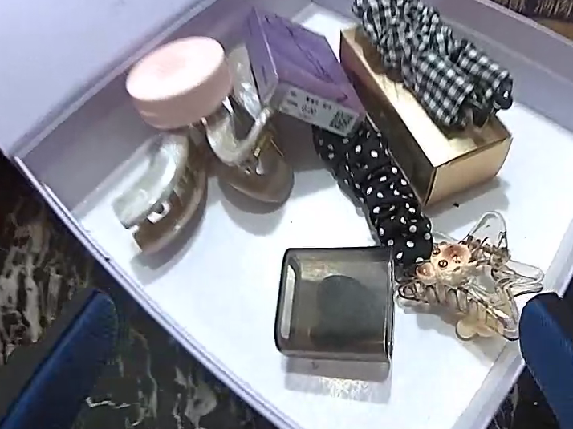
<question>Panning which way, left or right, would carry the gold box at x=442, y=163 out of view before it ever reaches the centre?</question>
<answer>Left.</answer>
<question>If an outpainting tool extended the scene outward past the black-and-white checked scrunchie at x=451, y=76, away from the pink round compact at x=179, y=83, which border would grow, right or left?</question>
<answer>Right.</answer>
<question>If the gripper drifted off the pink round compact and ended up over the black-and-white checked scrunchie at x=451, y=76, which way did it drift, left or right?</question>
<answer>Right.</answer>
